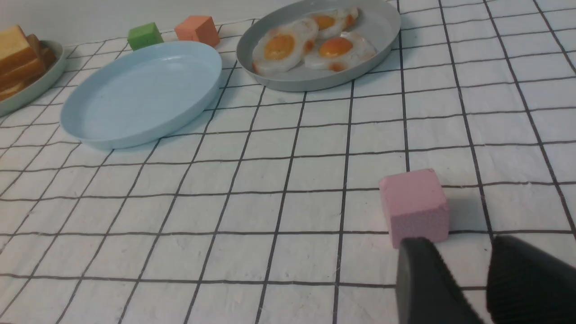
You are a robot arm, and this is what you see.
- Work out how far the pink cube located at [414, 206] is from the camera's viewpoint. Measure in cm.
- Roughly 24.4 cm.
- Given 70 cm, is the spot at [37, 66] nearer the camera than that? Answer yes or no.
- Yes.
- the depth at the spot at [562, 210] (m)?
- Looks like 0.259 m.
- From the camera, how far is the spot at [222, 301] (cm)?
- It's about 26.9 cm away.
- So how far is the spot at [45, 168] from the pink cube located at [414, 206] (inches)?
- Around 14.7 in, point to point.
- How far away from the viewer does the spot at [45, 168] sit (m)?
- The camera is 0.421 m from the spot at [45, 168].
